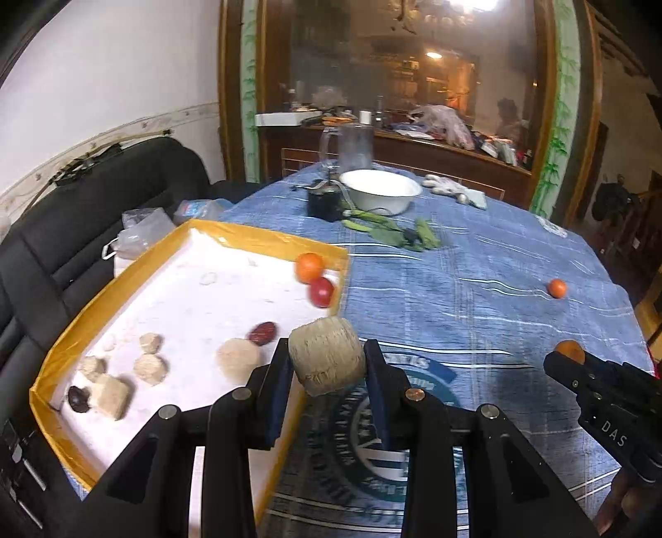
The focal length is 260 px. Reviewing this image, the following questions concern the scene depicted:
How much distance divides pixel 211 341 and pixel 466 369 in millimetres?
245

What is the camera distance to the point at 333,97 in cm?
98.6

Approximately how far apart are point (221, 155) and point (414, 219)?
1.40 meters

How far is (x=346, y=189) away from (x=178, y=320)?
326 millimetres

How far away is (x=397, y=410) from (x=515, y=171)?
1.06 m

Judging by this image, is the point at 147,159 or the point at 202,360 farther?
the point at 147,159

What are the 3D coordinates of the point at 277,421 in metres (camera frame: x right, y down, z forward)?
(-0.016, 0.045, 0.072)

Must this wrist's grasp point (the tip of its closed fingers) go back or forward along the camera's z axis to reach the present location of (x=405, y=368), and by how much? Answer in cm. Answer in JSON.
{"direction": "forward", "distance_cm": 8.3}

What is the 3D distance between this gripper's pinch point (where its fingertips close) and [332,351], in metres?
0.03

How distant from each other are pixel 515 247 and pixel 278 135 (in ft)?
3.38

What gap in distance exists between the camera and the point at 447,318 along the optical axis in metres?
0.26

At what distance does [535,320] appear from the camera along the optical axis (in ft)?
0.83

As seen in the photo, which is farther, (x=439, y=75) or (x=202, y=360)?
(x=439, y=75)

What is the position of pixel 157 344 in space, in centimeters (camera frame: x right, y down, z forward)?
(-16.5, 6.2, 20.0)

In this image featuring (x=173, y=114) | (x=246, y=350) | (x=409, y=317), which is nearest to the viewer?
(x=246, y=350)

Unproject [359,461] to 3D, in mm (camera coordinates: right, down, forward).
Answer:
(22, 131, 150)

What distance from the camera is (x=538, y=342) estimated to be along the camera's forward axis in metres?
0.23

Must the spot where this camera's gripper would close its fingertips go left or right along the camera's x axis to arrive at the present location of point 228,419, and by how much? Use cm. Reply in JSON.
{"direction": "left", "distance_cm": 2.8}

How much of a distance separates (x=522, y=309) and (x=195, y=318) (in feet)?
1.31

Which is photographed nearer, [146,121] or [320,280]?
[320,280]

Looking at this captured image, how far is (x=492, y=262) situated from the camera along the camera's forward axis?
13.60 inches

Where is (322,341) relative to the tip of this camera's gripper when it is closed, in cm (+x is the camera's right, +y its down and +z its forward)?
(-0.2, -1.0, -2.9)

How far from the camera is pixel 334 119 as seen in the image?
87.6 cm

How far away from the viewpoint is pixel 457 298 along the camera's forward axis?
0.28m

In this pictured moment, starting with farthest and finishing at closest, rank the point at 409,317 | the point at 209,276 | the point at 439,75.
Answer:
the point at 439,75
the point at 209,276
the point at 409,317

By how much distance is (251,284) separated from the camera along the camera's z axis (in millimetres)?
283

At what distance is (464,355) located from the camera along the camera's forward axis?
0.22 meters
